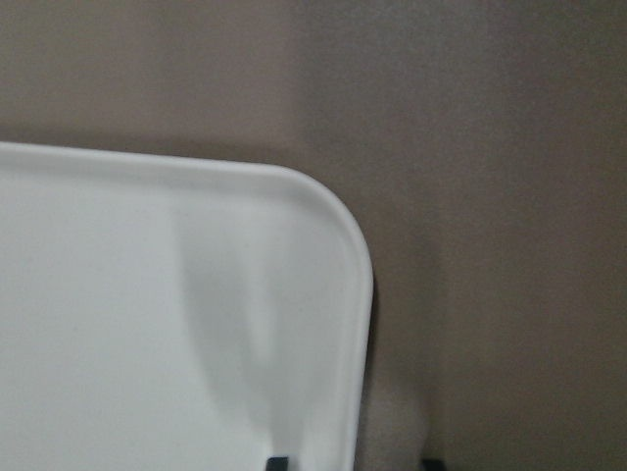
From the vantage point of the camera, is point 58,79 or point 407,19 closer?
point 407,19

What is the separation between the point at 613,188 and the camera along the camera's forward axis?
124 millimetres

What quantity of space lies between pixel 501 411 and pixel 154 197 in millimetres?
132

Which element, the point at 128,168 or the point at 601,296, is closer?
the point at 601,296

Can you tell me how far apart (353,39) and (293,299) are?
84 millimetres

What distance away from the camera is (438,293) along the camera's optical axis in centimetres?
13.9

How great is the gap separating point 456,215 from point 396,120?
3.4 centimetres

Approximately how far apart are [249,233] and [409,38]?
0.256ft

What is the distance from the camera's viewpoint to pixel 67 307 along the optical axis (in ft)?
0.557

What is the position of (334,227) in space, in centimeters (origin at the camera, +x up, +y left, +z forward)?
(0.2, -0.6, 14.4)

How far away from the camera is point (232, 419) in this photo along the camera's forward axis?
15.7 cm

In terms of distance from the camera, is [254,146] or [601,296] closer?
[601,296]

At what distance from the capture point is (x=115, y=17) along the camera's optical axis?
0.525 feet

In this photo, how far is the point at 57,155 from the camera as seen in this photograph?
16.5 cm

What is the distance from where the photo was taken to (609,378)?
12.9 centimetres

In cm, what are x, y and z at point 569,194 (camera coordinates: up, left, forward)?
(1.1, -7.1, 12.7)

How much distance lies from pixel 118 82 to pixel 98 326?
8.9 cm

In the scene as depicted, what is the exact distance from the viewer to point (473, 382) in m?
0.139

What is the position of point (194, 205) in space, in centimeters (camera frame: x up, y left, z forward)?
(1.0, 4.1, 15.5)

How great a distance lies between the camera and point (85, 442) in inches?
6.66

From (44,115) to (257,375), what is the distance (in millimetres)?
127
